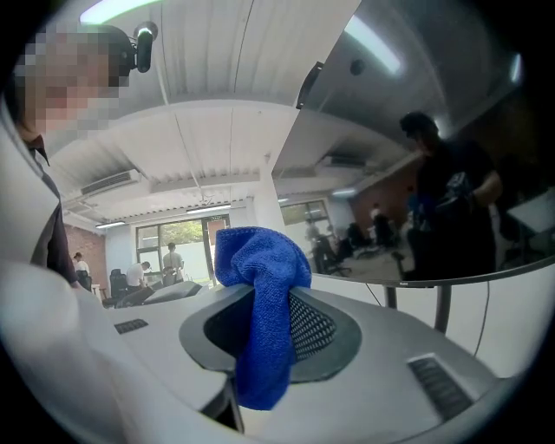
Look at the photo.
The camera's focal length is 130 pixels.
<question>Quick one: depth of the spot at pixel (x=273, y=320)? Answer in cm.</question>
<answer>9</answer>
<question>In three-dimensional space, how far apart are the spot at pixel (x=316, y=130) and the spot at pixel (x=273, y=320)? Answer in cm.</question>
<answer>54</answer>
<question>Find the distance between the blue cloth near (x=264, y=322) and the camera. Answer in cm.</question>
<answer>9</answer>
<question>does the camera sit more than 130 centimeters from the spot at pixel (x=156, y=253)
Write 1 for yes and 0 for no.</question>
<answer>1</answer>
